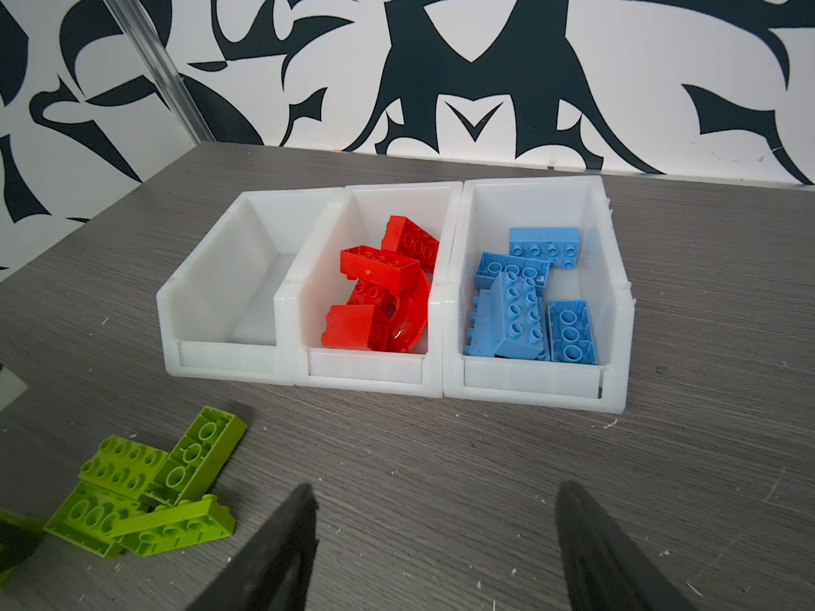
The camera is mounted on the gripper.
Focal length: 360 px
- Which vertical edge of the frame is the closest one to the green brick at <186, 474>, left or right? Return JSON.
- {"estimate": "left"}
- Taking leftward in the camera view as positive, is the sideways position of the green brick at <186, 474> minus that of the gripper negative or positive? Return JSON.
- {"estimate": "positive"}
